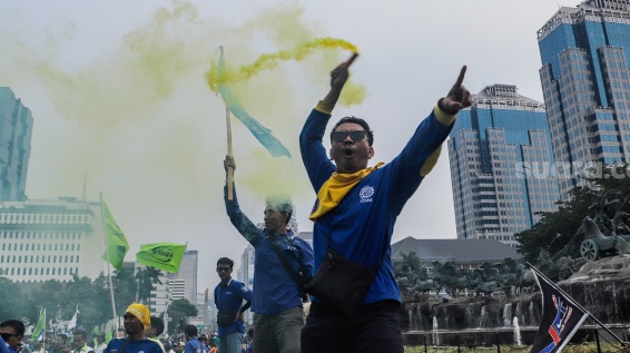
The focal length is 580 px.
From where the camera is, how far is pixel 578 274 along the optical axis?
21836 mm

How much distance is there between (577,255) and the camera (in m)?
42.3

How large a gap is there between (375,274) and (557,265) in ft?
103

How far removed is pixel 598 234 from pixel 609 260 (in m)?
2.27

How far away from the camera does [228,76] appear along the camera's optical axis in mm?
6755

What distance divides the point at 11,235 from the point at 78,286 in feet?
45.2

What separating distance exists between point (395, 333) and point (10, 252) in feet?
284

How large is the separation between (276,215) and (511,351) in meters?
12.0

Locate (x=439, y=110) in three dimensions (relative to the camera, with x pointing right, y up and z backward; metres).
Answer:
(0.57, 0.30, -2.62)

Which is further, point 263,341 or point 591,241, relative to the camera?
point 591,241

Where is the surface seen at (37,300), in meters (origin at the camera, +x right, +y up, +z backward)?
(-30.29, -13.47, -63.87)

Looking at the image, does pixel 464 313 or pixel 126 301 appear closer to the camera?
pixel 464 313

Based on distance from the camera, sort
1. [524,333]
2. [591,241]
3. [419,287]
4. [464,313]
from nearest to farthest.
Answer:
1. [524,333]
2. [591,241]
3. [464,313]
4. [419,287]

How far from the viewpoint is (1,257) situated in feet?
265

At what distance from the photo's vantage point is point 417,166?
9.08ft

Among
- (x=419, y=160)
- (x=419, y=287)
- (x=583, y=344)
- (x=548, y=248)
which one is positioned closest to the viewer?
(x=419, y=160)

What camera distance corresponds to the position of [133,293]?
75.8m

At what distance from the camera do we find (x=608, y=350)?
1438 centimetres

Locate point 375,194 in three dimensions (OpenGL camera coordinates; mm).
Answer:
(303, -89, -2865)

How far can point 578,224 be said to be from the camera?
49214 mm

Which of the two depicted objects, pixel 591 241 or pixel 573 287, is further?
pixel 591 241

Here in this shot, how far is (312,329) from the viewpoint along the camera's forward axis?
2.81 m

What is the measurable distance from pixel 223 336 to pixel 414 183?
17.8ft
